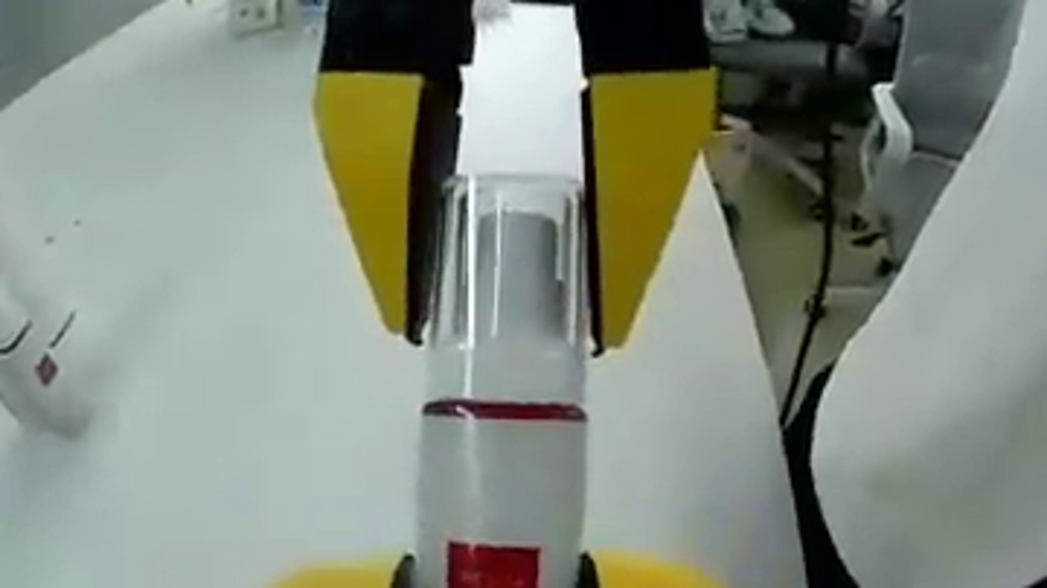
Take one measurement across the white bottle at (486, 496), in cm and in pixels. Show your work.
Physical size ≈ 2.8 cm
Endpoints: (419, 494), (582, 500)
Apparent size = sqrt((582 - 419)^2 + (500 - 494)^2) = 163 px
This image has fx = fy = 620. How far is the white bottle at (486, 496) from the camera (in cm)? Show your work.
Distance from the camera = focal length * physical size / apparent size = 620 * 2.8 / 163 = 10.7 cm
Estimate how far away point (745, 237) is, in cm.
171.7
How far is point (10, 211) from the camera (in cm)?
29.6
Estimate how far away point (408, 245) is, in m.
0.10
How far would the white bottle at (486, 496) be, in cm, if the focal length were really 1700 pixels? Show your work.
Distance from the camera = focal length * physical size / apparent size = 1700 * 2.8 / 163 = 29.2 cm
